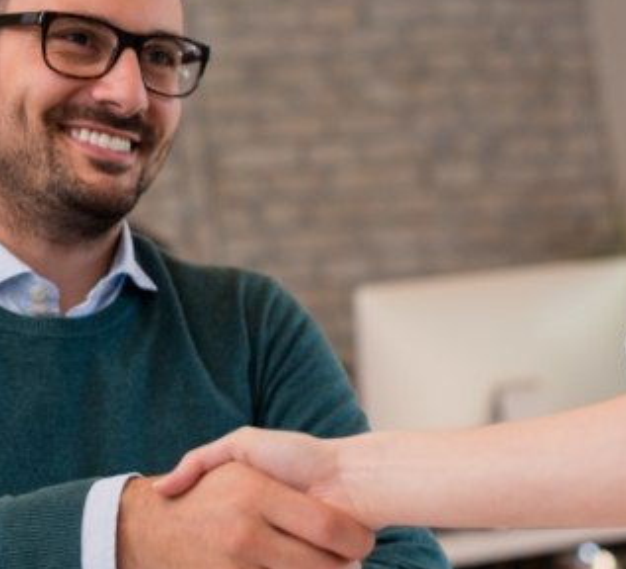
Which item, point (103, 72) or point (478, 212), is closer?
point (103, 72)

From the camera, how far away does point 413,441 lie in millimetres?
1691

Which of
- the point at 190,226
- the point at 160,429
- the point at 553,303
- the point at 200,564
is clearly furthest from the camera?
the point at 190,226

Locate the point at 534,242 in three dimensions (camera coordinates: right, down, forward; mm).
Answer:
(766, -147, 7420)

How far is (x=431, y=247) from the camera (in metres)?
7.28

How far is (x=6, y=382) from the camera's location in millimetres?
2279

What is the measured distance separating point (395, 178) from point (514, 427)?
568 centimetres

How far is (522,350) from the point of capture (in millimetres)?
4415

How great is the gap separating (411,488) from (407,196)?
5614 mm

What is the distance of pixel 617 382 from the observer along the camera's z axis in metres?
4.41

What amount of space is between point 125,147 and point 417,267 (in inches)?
190

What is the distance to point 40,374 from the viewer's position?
230cm

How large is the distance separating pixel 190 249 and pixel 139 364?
4.61 metres

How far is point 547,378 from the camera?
4.43m

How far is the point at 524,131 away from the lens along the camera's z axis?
7.46m

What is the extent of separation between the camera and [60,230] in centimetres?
240

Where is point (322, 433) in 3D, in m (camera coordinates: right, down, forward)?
(0.01, 0.17, 2.39)

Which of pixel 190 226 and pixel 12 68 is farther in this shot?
pixel 190 226

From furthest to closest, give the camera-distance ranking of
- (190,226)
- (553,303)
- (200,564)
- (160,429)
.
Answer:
(190,226) → (553,303) → (160,429) → (200,564)

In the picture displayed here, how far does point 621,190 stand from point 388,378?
10.9 ft

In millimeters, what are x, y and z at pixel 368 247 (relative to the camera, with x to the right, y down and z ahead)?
(185, -122, 7173)

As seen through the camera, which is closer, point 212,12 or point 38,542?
point 38,542

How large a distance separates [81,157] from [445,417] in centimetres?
208
